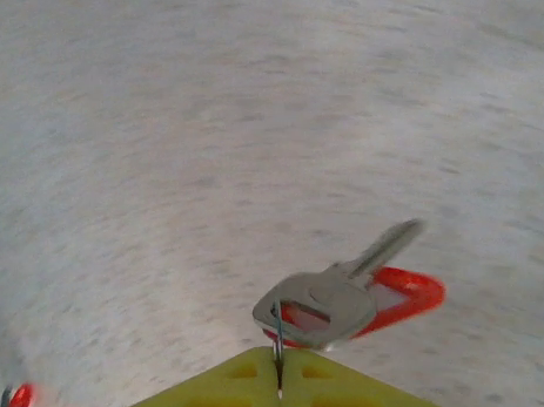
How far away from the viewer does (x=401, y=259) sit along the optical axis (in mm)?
155

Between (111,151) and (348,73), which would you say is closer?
(348,73)

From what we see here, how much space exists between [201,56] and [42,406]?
21.4 cm

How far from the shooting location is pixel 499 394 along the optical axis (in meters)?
0.138

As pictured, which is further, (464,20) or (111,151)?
(111,151)

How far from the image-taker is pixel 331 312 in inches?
4.24

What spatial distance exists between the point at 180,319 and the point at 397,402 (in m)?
0.153

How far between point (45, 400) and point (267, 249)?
175mm

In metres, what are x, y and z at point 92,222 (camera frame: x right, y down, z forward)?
(-0.093, 0.010, 0.239)

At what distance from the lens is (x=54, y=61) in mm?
259

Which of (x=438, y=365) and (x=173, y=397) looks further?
(x=438, y=365)

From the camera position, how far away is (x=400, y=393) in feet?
0.234

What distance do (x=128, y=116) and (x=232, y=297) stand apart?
10.4 cm

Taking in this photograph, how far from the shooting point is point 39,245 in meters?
0.264

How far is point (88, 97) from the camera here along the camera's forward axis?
242mm

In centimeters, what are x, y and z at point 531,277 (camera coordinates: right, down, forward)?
(7.6, 2.2, 13.4)

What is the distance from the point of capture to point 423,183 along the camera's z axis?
151 mm
